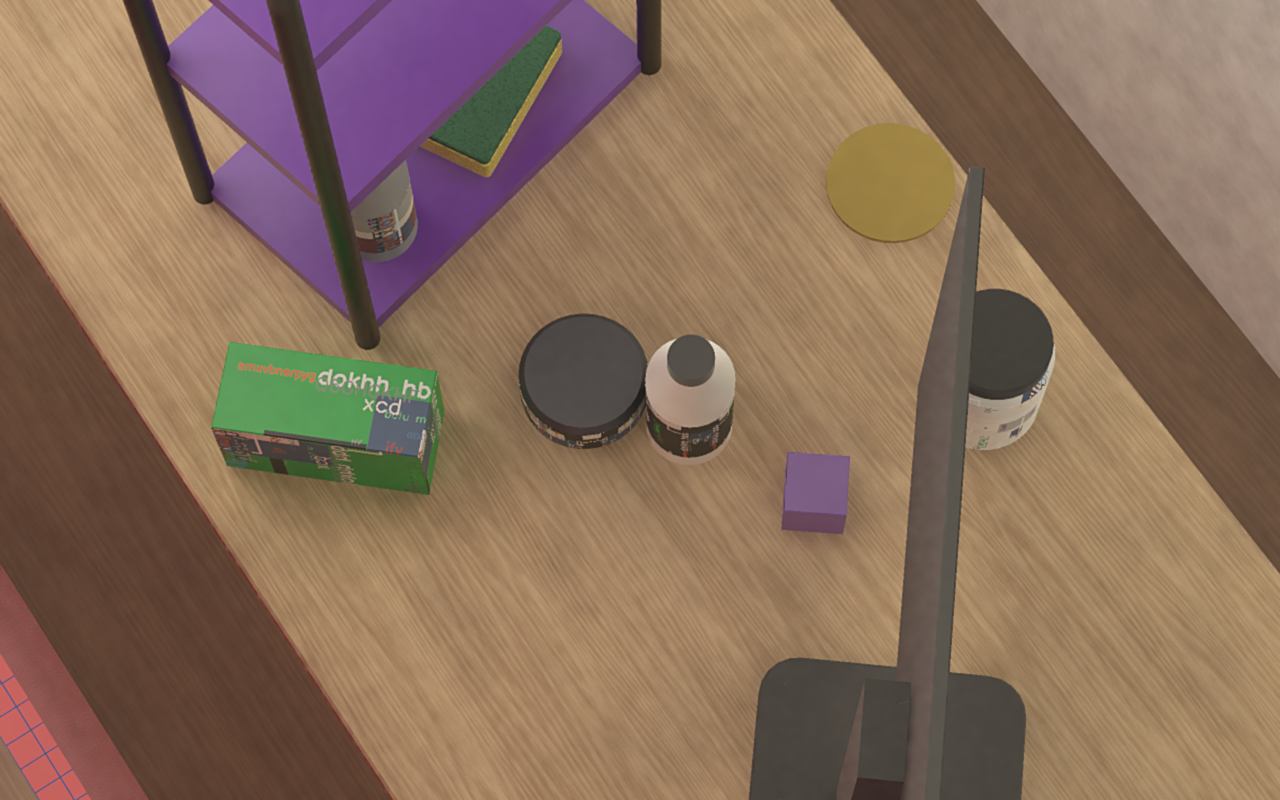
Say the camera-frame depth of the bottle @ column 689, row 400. 1.86 meters
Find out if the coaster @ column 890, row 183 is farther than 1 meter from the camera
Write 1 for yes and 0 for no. 1
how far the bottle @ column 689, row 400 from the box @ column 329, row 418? 0.23 meters
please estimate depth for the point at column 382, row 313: 1.98 meters
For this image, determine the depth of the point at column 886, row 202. 2.01 meters
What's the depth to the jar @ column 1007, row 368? 1.86 meters
